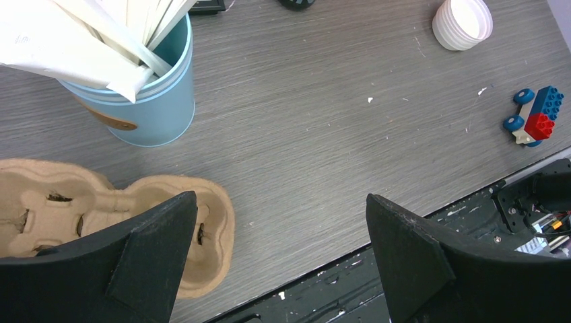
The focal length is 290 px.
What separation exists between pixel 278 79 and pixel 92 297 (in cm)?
36.7

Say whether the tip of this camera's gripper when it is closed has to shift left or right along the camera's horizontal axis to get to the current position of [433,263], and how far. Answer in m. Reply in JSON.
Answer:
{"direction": "right", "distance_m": 0.045}

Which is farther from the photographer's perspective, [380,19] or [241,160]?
[380,19]

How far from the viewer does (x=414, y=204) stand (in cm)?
42.9

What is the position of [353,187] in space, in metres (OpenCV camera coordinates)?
(0.094, 0.034, 0.405)

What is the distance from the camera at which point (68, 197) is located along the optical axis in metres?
0.270

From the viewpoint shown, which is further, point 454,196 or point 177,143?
point 454,196

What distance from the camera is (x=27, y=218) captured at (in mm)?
255

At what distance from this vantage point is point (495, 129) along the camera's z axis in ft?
1.652

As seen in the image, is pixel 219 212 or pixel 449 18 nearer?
pixel 219 212

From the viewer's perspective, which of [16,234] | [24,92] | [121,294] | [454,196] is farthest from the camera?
[454,196]

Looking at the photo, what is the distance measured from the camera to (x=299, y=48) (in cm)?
42.1

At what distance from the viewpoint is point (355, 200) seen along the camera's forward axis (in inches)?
15.87

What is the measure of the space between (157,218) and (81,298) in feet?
0.134

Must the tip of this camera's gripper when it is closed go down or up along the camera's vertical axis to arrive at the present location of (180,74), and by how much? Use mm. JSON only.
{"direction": "up", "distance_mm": 85}

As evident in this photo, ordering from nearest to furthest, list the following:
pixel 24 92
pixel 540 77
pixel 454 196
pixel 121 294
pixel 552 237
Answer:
1. pixel 121 294
2. pixel 24 92
3. pixel 454 196
4. pixel 552 237
5. pixel 540 77

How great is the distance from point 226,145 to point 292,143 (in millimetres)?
87

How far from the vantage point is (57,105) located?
321 millimetres

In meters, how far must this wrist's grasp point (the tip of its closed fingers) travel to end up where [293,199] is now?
0.231

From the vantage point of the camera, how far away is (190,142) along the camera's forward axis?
0.354 m

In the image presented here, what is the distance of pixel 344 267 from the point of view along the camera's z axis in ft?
1.249

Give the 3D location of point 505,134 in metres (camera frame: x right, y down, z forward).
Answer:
(0.387, -0.050, 0.507)

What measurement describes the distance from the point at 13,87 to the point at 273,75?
29.5 cm

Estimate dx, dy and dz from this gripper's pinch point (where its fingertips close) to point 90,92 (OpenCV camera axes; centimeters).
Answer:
(-12.9, -6.6, 4.5)

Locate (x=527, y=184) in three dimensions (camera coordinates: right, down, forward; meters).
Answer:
(0.409, 0.036, 0.485)

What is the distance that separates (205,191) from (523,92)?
0.579 meters

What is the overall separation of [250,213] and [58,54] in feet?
0.813
